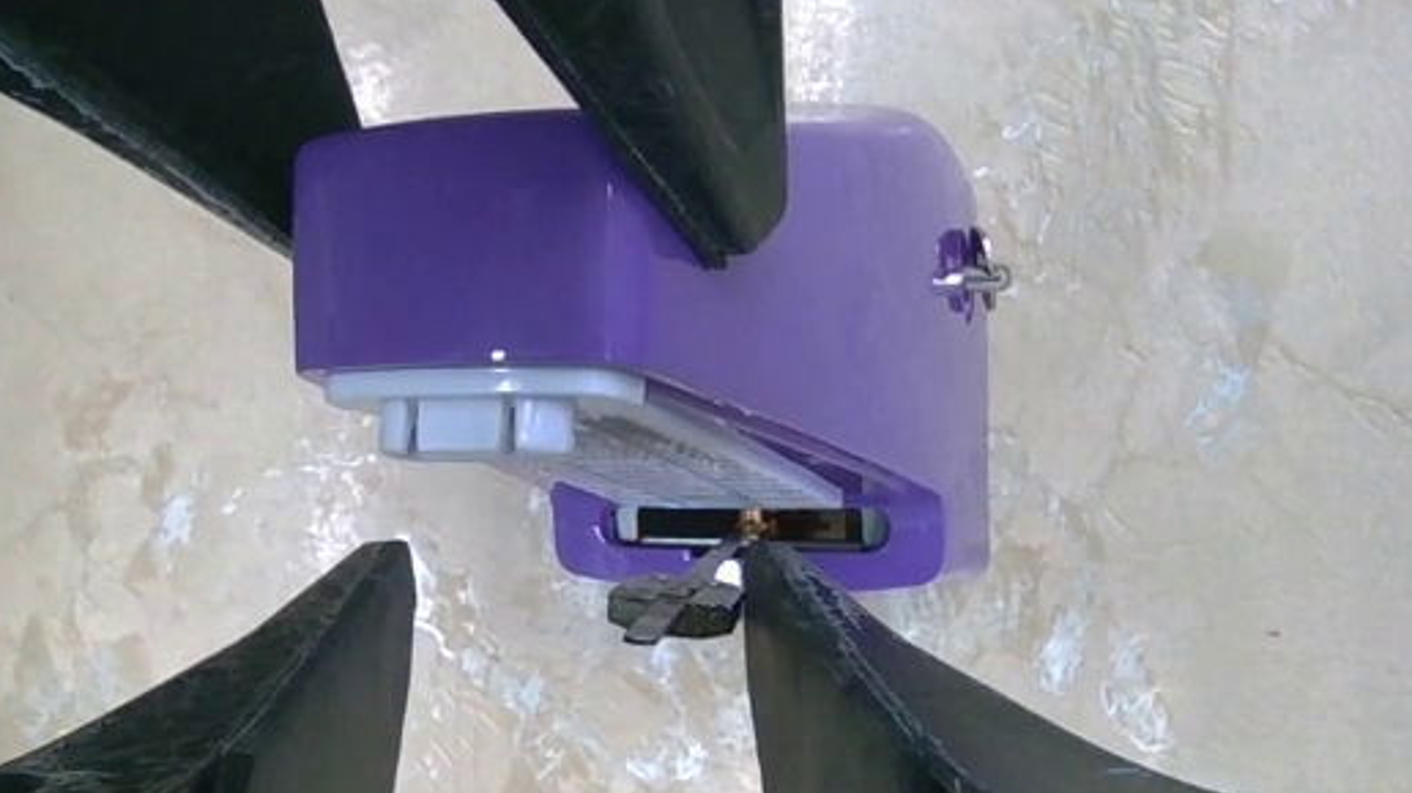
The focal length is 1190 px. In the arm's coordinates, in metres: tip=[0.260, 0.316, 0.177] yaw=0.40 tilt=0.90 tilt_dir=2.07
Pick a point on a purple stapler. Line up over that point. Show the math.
Purple stapler: at (685, 392)
Going straight down, the gripper lands at: (629, 588)
Offset right in the image ≈ 0.015 m
Offset up in the image ≈ 0.027 m
Image right, in the arm's axes = (cos(yaw), sin(yaw)) = (cos(0.40), sin(0.40)) = (0.921, 0.389)
Image up, in the arm's axes = (-sin(yaw), cos(yaw)) = (-0.389, 0.921)
Move = offset right × image right + offset up × image up = 0.015 × (0.921, 0.389) + 0.027 × (-0.389, 0.921) = (0.003, 0.031) m
New position = tip + move = (0.260, 0.316) + (0.003, 0.031) = (0.263, 0.347) m
Distance to move = √(0.003² + 0.031²) = 0.031 m
Lined up already (within 0.02 m)? 0.031 ≥ 0.02, so no
